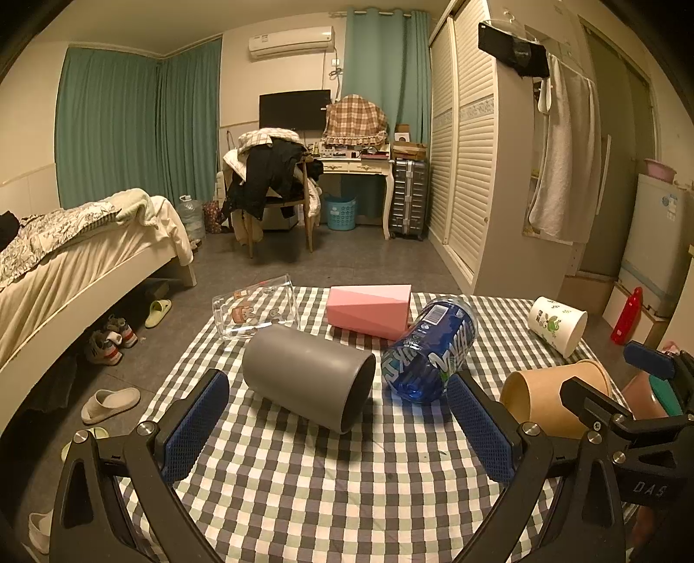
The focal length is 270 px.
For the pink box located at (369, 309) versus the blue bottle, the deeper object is the pink box.
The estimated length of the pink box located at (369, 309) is 10 cm.
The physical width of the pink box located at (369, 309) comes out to 6 cm.
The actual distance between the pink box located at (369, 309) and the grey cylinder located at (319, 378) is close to 13 cm.
